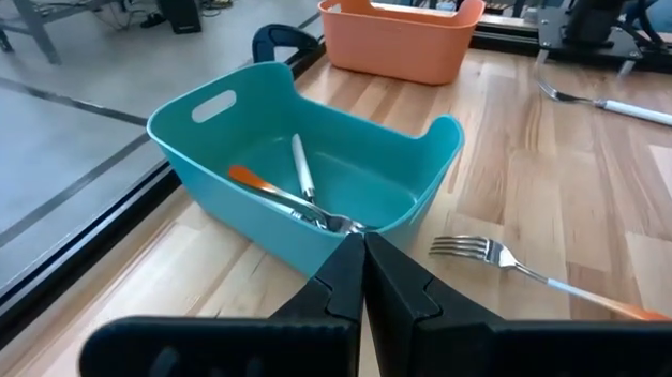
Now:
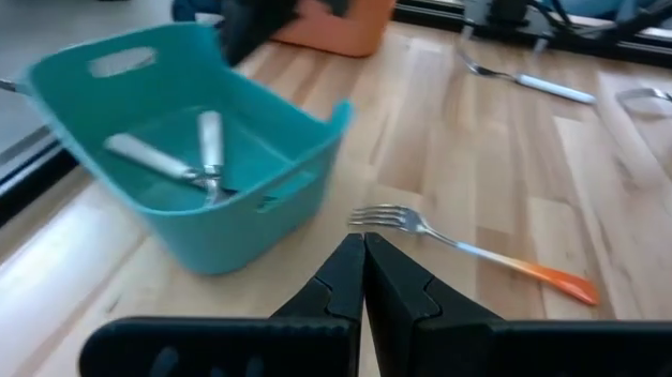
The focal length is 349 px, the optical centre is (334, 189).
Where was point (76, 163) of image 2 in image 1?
[176, 186]
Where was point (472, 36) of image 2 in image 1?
[547, 60]
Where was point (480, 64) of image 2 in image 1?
[558, 89]
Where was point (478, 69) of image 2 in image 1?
[556, 94]
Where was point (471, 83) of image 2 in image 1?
[549, 109]
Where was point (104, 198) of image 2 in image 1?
[201, 219]
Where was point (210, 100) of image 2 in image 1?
[291, 129]
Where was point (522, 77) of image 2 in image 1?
[607, 102]
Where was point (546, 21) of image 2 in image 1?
[633, 42]
